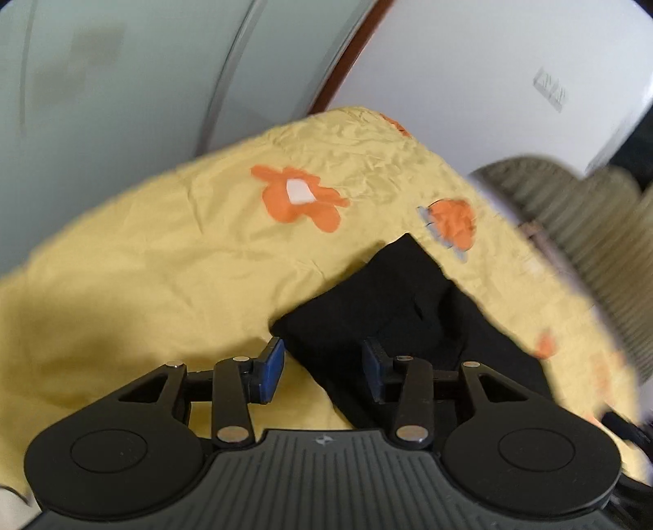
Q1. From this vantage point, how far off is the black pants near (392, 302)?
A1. approximately 21.3 centimetres

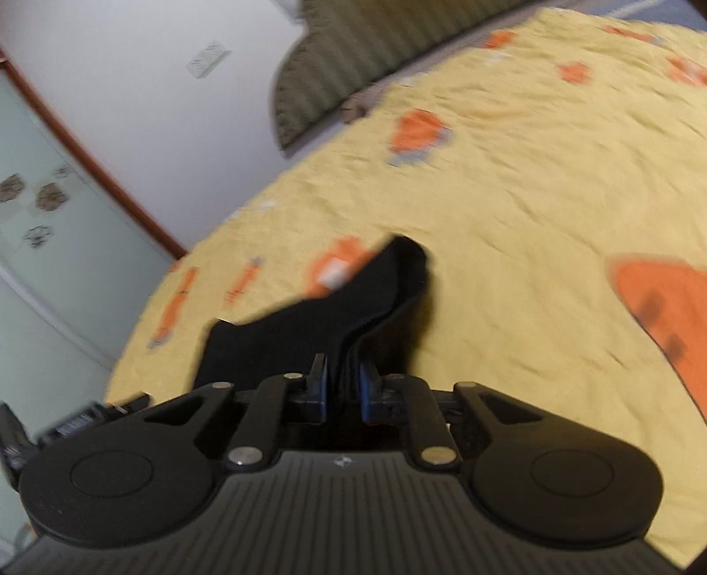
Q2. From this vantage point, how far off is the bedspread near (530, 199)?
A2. approximately 24.0 centimetres

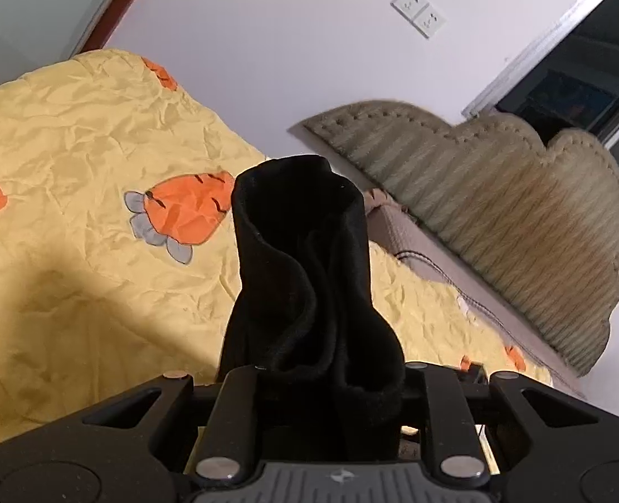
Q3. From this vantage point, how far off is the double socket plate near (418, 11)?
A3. approximately 116.2 centimetres

